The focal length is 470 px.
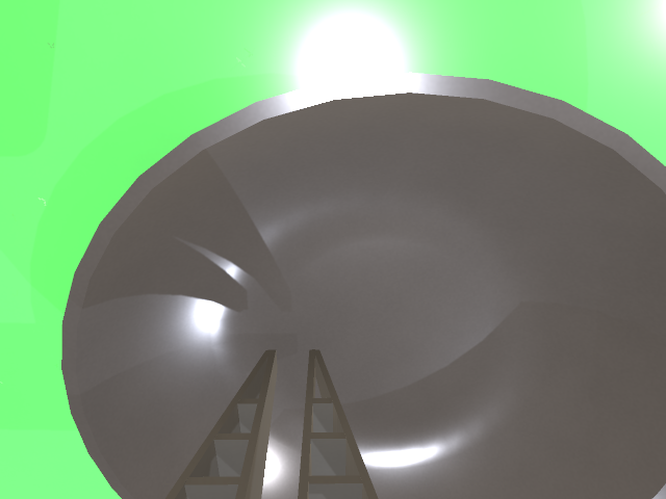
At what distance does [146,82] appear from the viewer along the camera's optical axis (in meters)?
0.106

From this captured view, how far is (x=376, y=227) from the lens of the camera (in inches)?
4.55

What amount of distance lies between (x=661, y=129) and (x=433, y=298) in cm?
6.6

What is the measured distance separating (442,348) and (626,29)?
3.42 inches

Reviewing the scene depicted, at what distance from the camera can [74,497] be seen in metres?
0.167

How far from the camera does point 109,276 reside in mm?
94

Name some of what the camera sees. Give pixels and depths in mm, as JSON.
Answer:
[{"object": "bowl", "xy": [407, 285], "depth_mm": 122}]

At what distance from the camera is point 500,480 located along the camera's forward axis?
0.137 meters

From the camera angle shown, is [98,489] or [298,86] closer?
[298,86]

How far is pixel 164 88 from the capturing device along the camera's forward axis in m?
0.107

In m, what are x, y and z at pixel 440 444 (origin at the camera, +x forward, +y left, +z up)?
(0.143, -0.033, -0.060)

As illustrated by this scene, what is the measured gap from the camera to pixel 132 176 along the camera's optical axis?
0.380 feet

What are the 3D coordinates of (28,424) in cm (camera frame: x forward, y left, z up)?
(15.2, 9.9, -5.7)

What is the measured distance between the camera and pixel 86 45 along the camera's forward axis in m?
0.103

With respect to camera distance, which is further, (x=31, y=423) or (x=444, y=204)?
(x=31, y=423)

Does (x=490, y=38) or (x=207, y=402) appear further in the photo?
(x=207, y=402)

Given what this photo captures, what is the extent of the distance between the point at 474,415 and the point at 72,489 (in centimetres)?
14.1

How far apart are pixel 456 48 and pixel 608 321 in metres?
0.073
